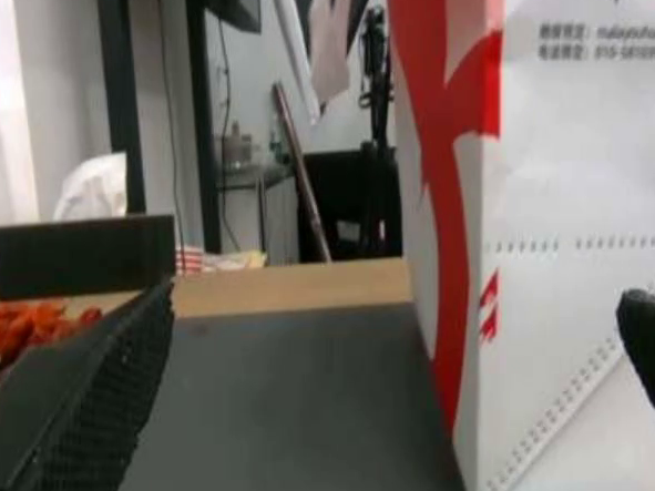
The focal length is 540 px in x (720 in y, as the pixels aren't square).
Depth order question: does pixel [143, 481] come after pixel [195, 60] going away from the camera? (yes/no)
no
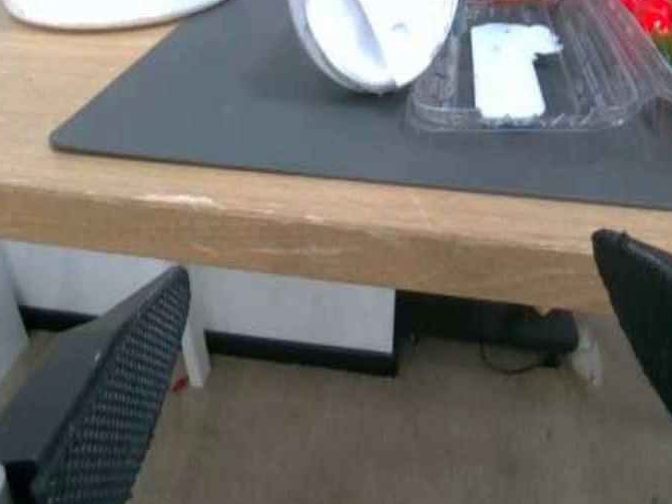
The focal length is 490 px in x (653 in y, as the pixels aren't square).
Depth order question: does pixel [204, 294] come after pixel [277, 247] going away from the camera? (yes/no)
yes
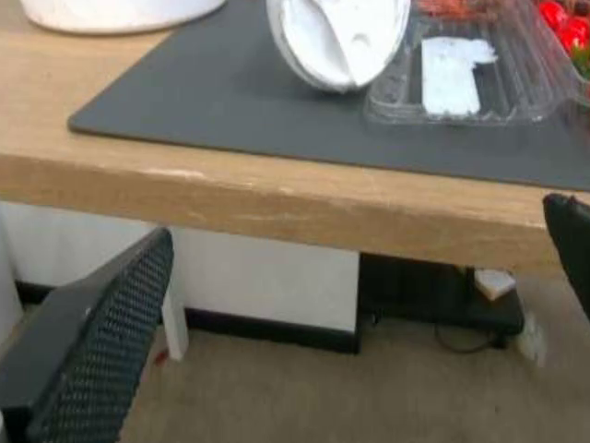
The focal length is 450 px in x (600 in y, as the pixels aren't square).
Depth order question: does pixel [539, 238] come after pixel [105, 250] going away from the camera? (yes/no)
no
